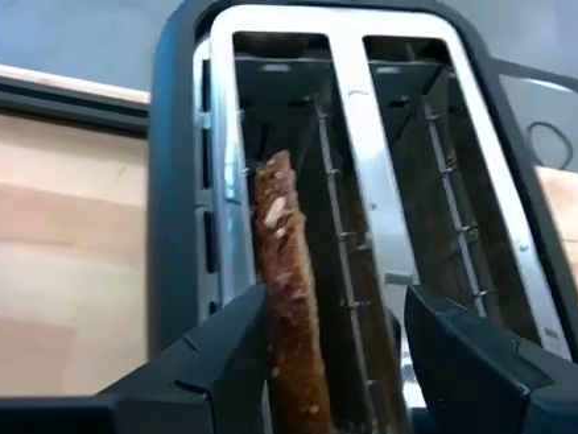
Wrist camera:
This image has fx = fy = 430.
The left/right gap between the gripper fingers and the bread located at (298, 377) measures 1.2 cm left.
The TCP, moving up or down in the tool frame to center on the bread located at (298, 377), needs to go 2.2 cm down.
